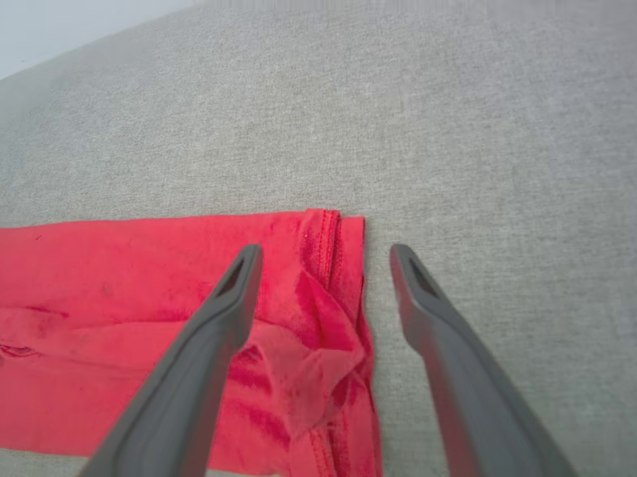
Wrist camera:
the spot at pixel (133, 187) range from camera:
23.8 cm
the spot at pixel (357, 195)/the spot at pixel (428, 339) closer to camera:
the spot at pixel (428, 339)
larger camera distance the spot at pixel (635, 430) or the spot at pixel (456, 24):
the spot at pixel (456, 24)
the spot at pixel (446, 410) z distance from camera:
6.6 cm
